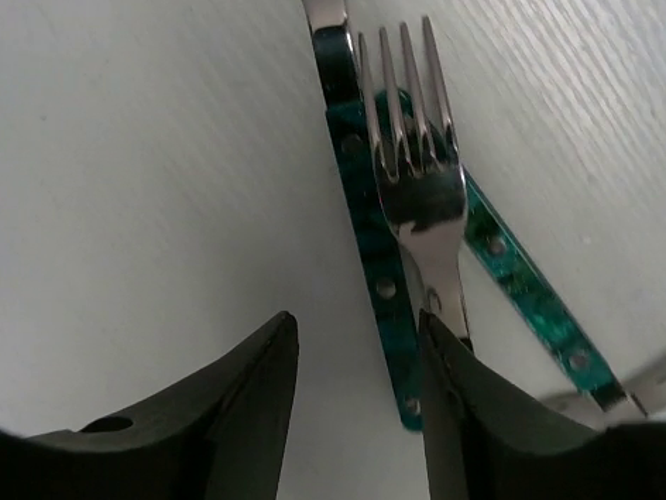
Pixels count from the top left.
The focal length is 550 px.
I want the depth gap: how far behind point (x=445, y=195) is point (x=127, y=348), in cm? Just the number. 6.5
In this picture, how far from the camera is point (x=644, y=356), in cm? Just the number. 17.6
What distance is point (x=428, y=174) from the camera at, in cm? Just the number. 14.6
